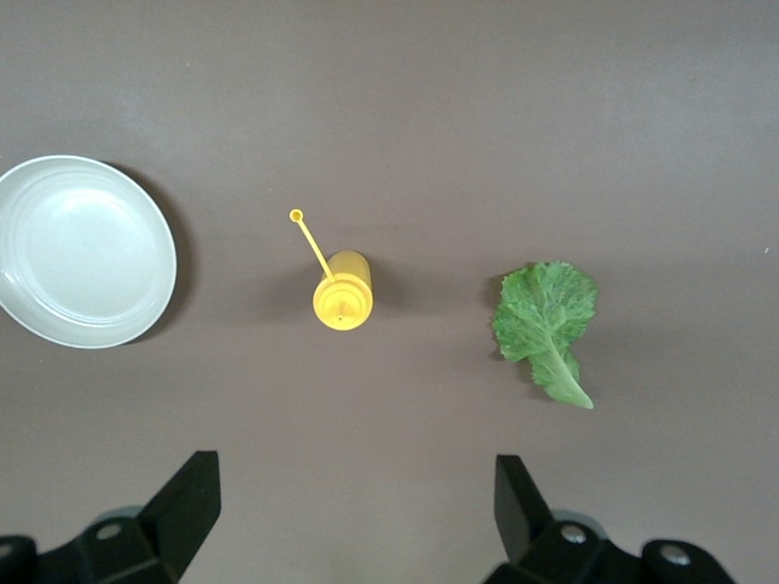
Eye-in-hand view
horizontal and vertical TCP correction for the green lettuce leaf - 17.8 cm right, 0.1 cm up
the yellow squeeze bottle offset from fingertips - 2.6 cm left, 3.5 cm up, 20.8 cm forward
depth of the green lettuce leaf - 50.8 cm
